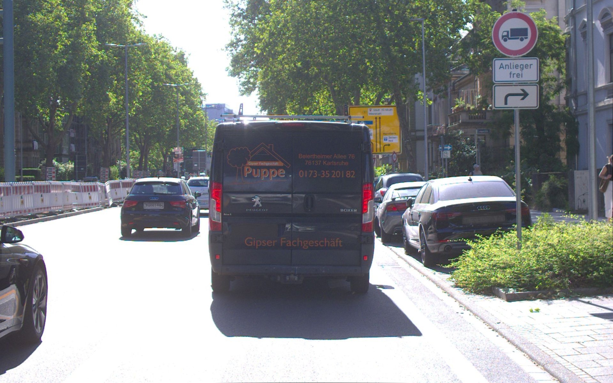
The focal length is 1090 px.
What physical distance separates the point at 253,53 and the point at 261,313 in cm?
6151

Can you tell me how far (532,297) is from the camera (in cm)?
1260

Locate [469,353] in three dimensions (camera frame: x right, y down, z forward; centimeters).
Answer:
(143, 143, 951)

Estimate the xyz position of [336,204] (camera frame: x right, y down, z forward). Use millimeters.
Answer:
(371, 198, 12807)

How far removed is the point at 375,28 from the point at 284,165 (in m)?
37.9

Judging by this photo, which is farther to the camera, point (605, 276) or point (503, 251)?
point (503, 251)

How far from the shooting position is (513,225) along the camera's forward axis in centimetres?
1723

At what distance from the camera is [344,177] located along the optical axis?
42.2ft

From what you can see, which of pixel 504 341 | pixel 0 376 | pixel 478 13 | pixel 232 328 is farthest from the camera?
pixel 478 13

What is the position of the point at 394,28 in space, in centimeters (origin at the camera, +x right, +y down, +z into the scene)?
(455, -802, 5560)

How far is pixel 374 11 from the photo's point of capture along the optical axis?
50.3 m

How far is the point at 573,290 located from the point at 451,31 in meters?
39.6

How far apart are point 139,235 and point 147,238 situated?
98 centimetres

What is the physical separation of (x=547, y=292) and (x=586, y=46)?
4022 centimetres

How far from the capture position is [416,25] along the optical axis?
50.8 metres

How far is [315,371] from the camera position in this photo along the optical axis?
852 cm

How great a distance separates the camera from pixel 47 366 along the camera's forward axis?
8.74 metres

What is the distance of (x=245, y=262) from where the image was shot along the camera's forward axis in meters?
12.8

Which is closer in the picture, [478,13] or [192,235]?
[192,235]

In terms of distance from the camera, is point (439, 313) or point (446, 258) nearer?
point (439, 313)

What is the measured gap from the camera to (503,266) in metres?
14.0

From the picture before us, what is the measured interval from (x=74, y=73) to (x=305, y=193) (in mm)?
63463

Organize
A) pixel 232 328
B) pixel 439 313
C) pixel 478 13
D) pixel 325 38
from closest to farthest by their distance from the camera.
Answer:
pixel 232 328
pixel 439 313
pixel 325 38
pixel 478 13
